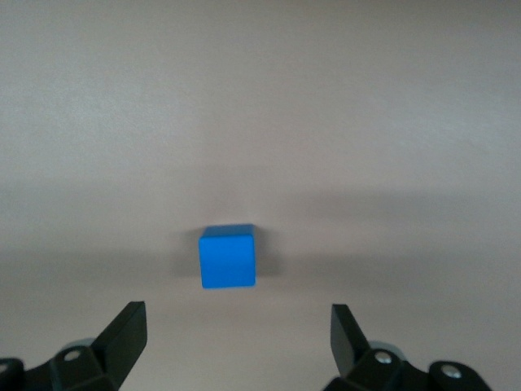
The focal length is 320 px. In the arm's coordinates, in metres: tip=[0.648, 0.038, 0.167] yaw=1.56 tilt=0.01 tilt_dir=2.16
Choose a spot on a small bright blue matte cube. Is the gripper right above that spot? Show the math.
Small bright blue matte cube: pixel (226, 246)
Where the gripper would land: (248, 247)
Gap right in the image ≈ -0.019 m
Gap up in the image ≈ 0.002 m
Image right, in the arm's axes = (cos(yaw), sin(yaw)) = (cos(1.56), sin(1.56)) = (0.011, 1.000)
Image up, in the arm's axes = (-sin(yaw), cos(yaw)) = (-1.000, 0.011)
Move = gap right · image right + gap up · image up = -0.019 · (0.011, 1.000) + 0.002 · (-1.000, 0.011) = (-0.002, -0.019) m
Target = tip + move = (0.648, 0.038) + (-0.002, -0.019) = (0.646, 0.019) m
Distance to move = √((-0.002)² + (-0.019)²) = 0.019 m
Lined up (within 0.02 m)? 0.019 < 0.02, so yes
